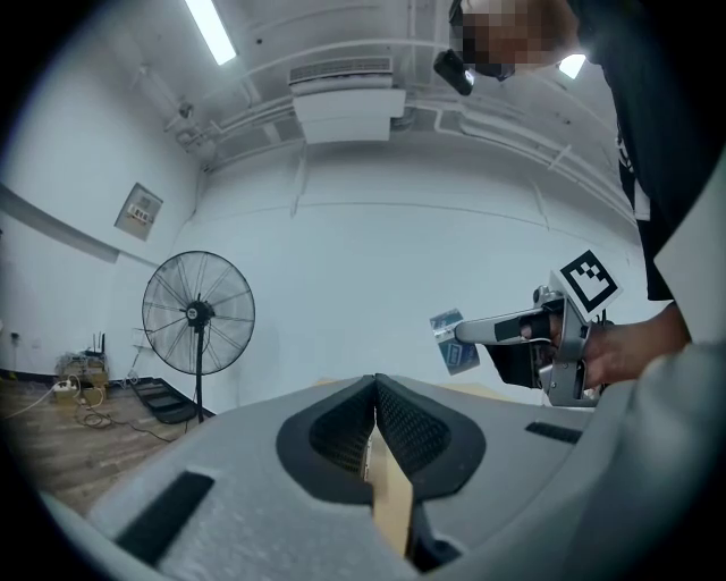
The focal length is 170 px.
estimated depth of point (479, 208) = 134 centimetres.
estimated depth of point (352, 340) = 117 centimetres.
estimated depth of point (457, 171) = 145 centimetres.
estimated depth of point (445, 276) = 123 centimetres.
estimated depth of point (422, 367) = 110 centimetres.
